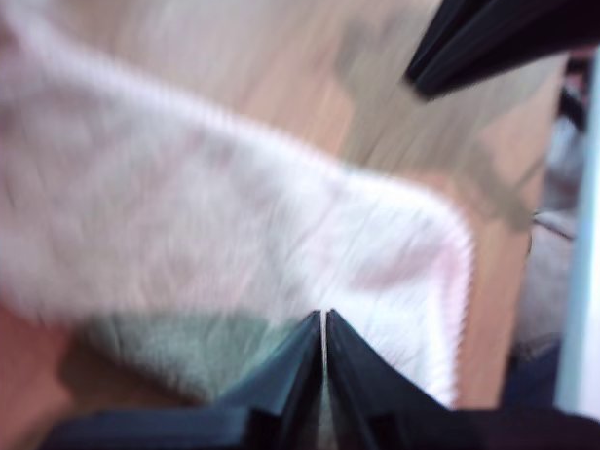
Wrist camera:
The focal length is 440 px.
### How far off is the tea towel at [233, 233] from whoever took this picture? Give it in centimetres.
21.1cm, roughly.

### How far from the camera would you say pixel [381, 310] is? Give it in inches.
About 7.7in.

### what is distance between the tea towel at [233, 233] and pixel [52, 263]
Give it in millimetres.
The distance is about 80mm.

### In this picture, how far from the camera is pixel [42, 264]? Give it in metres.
About 0.197m from the camera.

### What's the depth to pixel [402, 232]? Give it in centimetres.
I'd estimate 21.8cm.

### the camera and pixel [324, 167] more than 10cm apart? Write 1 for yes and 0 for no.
1

